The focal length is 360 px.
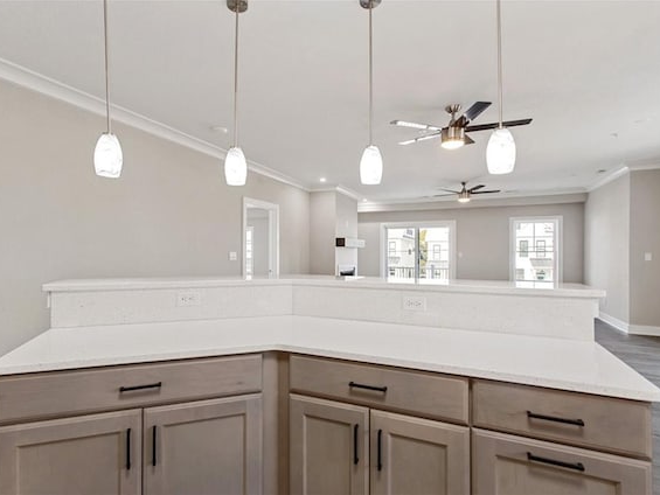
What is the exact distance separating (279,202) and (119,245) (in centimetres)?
313

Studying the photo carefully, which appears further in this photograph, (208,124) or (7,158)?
(208,124)

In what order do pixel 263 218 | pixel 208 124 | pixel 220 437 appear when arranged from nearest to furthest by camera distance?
pixel 220 437 → pixel 208 124 → pixel 263 218

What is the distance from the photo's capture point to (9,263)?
261 centimetres

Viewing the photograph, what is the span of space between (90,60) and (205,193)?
7.08 feet

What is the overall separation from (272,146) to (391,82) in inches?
82.4

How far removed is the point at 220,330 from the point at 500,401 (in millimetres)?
1218

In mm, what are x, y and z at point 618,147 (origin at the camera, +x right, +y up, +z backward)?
(3710, 1286, -4715)

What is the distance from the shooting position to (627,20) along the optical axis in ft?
6.93

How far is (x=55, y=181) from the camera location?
9.58ft

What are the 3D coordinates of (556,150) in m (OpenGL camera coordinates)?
(2.95, 1.27, -4.75)

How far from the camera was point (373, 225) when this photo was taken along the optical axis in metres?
9.69

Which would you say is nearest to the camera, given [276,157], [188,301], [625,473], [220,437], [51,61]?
[625,473]

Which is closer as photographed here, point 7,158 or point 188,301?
point 188,301

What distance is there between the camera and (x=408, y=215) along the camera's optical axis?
30.4 ft

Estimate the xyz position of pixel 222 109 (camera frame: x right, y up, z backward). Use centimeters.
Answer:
(-102, 131, -336)

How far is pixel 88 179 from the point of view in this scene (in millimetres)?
3172

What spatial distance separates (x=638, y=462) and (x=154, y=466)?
159 cm

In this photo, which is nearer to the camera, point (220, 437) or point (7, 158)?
point (220, 437)

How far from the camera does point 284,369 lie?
152 centimetres

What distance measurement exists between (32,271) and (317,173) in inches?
163

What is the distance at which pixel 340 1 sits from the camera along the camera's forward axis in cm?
195

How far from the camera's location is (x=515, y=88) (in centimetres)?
294
